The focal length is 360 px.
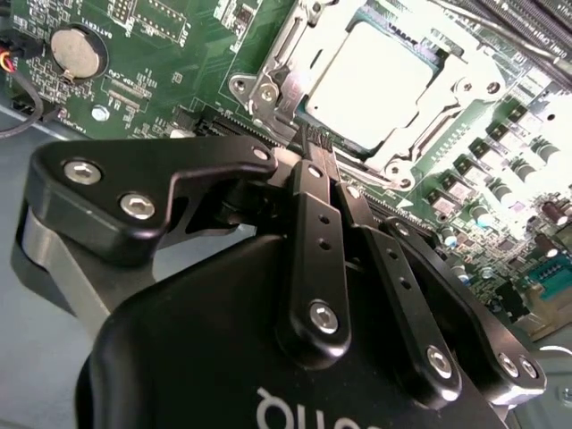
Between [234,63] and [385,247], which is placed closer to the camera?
[385,247]

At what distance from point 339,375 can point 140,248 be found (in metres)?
0.047

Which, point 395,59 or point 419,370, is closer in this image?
point 419,370

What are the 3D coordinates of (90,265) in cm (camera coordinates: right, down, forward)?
(-3.9, 1.1, 7.2)

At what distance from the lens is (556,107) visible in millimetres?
156

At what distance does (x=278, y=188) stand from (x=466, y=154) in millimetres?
106

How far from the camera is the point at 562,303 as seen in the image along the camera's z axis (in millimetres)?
199

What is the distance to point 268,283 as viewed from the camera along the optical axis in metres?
0.080

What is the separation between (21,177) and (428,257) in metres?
0.162

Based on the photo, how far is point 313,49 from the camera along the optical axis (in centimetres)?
14.2

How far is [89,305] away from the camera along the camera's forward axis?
6.9 cm

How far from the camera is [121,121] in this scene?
0.173 meters

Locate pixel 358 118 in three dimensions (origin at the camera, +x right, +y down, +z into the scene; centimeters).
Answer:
(3.3, -4.2, 15.6)

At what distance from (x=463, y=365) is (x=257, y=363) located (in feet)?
0.207

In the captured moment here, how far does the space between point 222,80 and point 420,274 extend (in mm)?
116

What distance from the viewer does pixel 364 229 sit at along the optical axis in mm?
110

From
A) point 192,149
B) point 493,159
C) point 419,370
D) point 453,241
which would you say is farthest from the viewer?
point 453,241

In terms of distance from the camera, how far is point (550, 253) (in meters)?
0.188

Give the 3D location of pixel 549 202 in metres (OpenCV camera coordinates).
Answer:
(0.139, -0.006, 0.183)

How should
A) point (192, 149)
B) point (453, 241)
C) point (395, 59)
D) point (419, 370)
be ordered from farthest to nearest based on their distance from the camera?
point (453, 241) > point (395, 59) > point (192, 149) > point (419, 370)

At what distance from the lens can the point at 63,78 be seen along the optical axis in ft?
0.511

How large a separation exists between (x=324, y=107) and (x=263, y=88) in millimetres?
28

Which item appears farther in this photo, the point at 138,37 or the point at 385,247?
the point at 138,37
